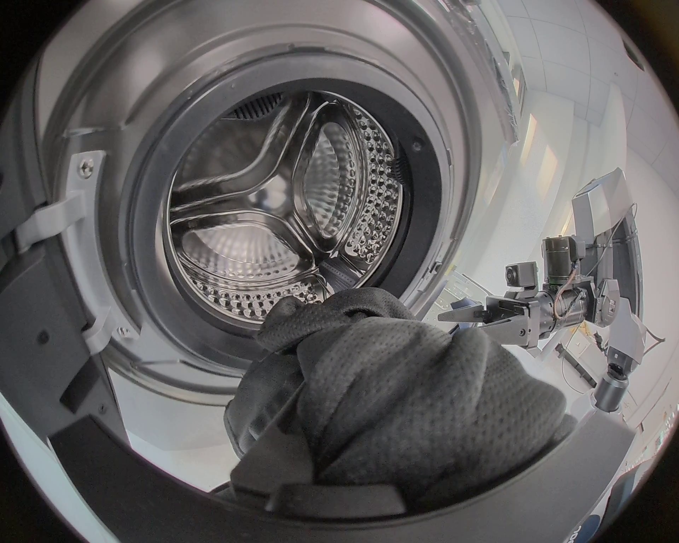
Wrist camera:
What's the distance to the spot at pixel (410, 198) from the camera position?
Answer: 0.245 m
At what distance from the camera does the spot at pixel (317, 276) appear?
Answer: 0.518 m
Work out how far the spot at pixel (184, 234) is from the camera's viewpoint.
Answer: 0.307 m
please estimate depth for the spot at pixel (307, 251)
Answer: 0.492 m
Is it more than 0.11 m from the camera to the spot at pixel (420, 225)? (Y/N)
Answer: Y
